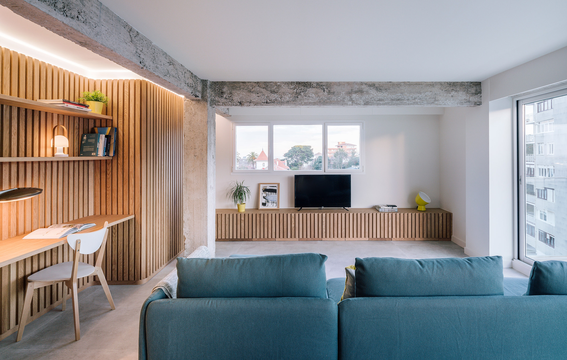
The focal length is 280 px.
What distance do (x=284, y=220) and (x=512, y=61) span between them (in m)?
4.02

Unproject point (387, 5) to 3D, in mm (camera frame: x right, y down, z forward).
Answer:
(722, -1212, 1948)

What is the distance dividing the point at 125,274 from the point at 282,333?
9.40 feet

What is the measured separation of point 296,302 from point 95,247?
2.17 metres

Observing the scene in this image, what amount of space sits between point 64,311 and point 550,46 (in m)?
5.52

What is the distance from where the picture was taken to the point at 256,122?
588cm

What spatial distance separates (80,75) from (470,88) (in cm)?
503

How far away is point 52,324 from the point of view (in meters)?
2.58

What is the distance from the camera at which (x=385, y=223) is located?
535cm

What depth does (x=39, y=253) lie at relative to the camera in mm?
2625

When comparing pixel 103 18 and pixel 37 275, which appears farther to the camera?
pixel 37 275

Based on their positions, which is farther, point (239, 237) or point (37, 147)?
point (239, 237)

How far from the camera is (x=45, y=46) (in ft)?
8.90

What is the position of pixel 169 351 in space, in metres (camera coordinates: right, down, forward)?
(-0.58, 0.87, 1.43)

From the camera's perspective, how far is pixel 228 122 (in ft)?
19.3

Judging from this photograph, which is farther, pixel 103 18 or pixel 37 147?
pixel 37 147

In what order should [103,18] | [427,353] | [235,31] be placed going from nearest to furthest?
[427,353]
[103,18]
[235,31]

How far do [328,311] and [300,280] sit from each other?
21 centimetres

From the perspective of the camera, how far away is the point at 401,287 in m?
1.52

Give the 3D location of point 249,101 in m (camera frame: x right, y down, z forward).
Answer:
(-0.48, -1.09, 3.90)

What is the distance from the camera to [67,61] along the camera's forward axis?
3.11 m

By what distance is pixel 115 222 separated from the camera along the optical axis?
305cm

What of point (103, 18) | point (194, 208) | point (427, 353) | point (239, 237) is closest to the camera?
point (427, 353)
